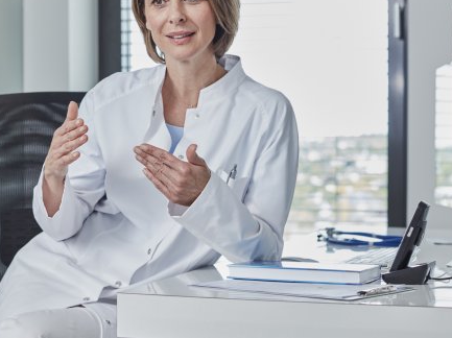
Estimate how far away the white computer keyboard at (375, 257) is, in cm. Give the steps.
Endpoints: (348, 259), (393, 259)
Physical size: about 9.8 cm
Apparent size = 393 - 348 = 45 px
Focal length: about 920 px
Distance from the camera = focal length * physical size / apparent size = 920 * 9.8 / 45 = 200.4 cm
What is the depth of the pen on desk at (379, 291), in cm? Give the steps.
Endpoints: (358, 295), (396, 286)
Physical size: about 6.0 cm
Apparent size = sqrt((396 - 358)^2 + (295 - 286)^2) = 39 px
Distance from the camera = focal length * physical size / apparent size = 920 * 6.0 / 39 = 141.5 cm
